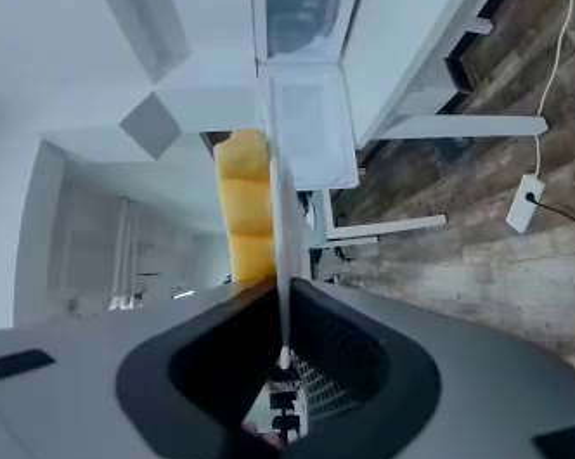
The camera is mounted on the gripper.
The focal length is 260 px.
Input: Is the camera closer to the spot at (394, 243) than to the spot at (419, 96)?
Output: nope
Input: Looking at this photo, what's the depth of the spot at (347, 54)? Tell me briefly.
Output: Looks like 581 millimeters.
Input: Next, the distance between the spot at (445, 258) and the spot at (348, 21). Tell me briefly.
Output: Looks like 1428 millimeters.
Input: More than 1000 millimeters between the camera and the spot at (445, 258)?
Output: yep
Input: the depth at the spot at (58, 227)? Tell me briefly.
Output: Close to 2172 millimeters.
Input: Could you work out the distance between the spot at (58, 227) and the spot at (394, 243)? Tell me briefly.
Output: It comes to 3122 millimeters.
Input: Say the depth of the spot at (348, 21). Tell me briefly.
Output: 511 millimeters or so.
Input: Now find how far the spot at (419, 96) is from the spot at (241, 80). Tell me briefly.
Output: That's roughly 831 millimeters.
